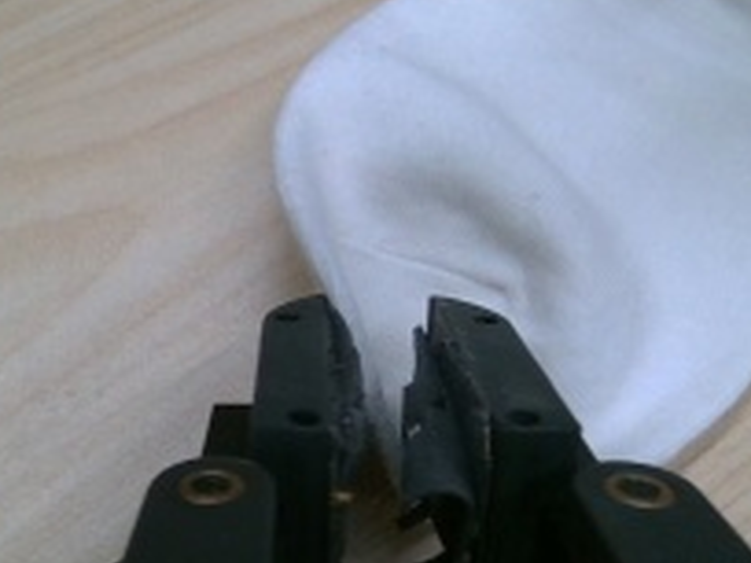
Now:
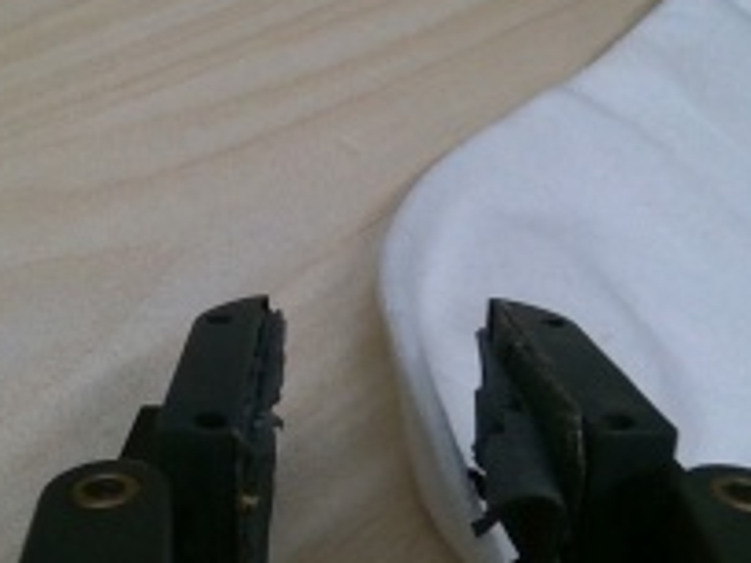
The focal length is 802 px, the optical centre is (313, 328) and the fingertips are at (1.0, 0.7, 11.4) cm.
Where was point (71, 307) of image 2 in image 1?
[44, 270]
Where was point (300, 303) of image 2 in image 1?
[269, 257]
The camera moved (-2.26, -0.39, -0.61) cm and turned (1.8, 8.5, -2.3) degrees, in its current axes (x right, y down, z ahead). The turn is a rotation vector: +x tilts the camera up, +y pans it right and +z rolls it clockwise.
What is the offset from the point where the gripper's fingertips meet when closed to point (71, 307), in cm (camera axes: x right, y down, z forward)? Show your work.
Same point in image 1: (44, 270)
Lens distortion: small
Corrected for the turn = (44, 270) rotated by (-1.8, -8.5, 2.3) degrees = (-93, 279)
Parallax in x = -93 − 71 = -164 px
Pixels from centre = -93 − 313 = -406 px
Depth = (focal length × move right − pixels from centre × move ahead) / parallax = (802 × (-2.26) − (-406) × (-0.61)) / (-164) = (-1812.52 − 247.66) / (-164) = -2060.18 / (-164) = 12.6 cm
Right of the camera = (x − centre x) × depth / focal length = (71 − 313) × 12.6 / 802 = -3.8 cm
Down from the camera = (y − centre y) × depth / focal length = (307 − 328) × 12.6 / 802 = -0.3 cm
Offset = (right, down, depth) − fingertips = (-3.8, -0.3, 12.6) − (1.0, 0.7, 11.4) = (-4.8, -1.0, 1.2) cm
Between the fingers? no
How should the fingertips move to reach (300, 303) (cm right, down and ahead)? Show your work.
Same point in image 1: (269, 257)
Lens distortion: small
Corrected for the turn = (269, 257) rotated by (-1.8, -8.5, 2.3) degrees = (151, 277)
Parallax in x = 151 − 300 = -149 px
Pixels from centre = 151 − 313 = -162 px
Depth = (focal length × move right − pixels from centre × move ahead) / parallax = (802 × (-2.26) − (-162) × (-0.61)) / (-149) = (-1812.52 − 98.82) / (-149) = -1911.34 / (-149) = 12.8 cm
Right of the camera = (x − centre x) × depth / focal length = (300 − 313) × 12.8 / 802 = -0.2 cm
Down from the camera = (y − centre y) × depth / focal length = (303 − 328) × 12.8 / 802 = -0.4 cm
Offset = (right, down, depth) − fingertips = (-0.2, -0.4, 12.8) − (1.0, 0.7, 11.4) = (-1.2, -1.1, 1.4) cm
Between the fingers? no
